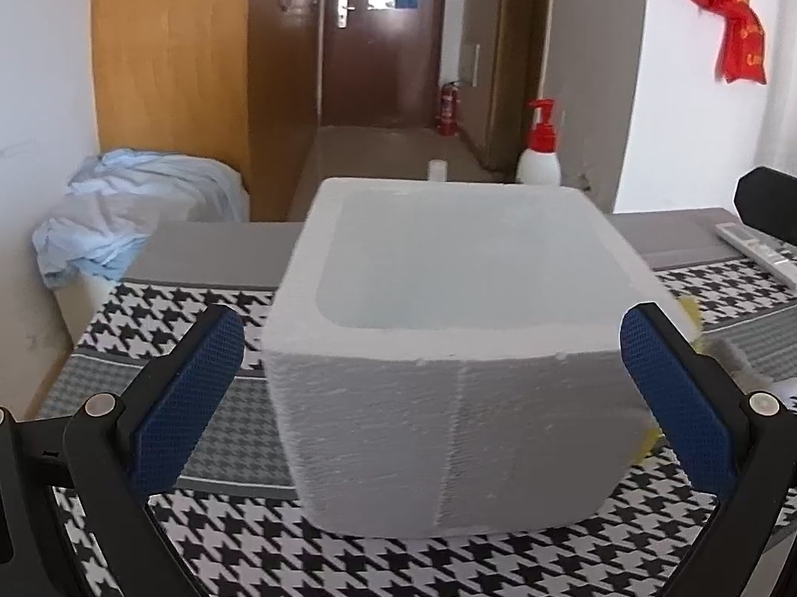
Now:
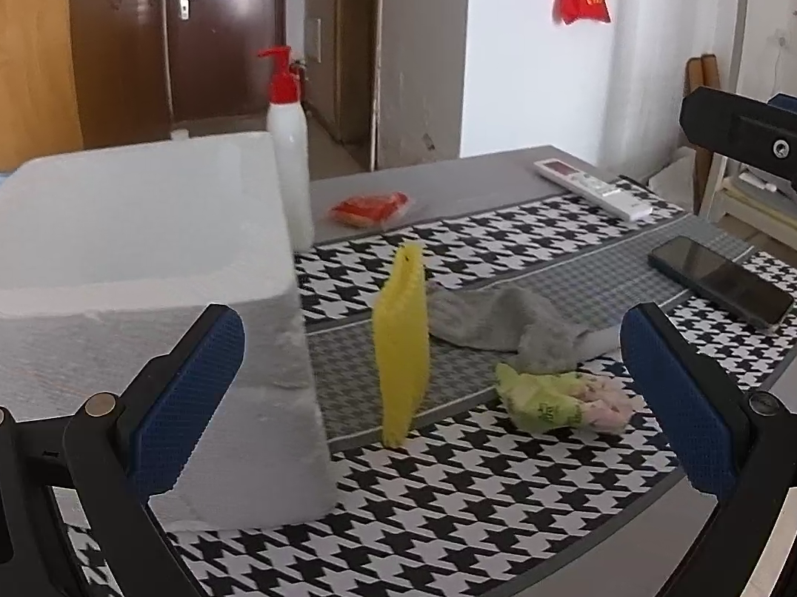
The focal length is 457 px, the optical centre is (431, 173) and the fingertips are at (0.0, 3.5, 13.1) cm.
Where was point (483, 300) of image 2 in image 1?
[696, 347]
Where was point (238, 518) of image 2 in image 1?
[508, 522]
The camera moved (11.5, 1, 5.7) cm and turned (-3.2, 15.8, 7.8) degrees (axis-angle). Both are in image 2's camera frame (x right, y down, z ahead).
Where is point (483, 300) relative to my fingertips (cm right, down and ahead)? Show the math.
Same point in image 1: (696, 347)
Lens distortion: too large to triangulate
Depth by eye ≈ 36.3 cm
Right of the camera ≈ 4.3 cm
Down from the camera ≈ 10.4 cm
Offset = (right, down, depth) - fingertips = (4.3, 10.4, 36.3) - (0.0, 3.5, 13.1) = (4.3, 6.9, 23.2) cm
Between the fingers? no
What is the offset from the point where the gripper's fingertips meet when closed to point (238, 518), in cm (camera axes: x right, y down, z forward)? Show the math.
Same point in image 1: (508, 522)
Lens distortion: too large to triangulate
Depth by eye ≈ 16.5 cm
Right of the camera ≈ -9.6 cm
Down from the camera ≈ 17.3 cm
Offset = (right, down, depth) - fingertips = (-9.6, 17.3, 16.5) - (0.0, 3.5, 13.1) = (-9.6, 13.8, 3.4) cm
Between the fingers? no
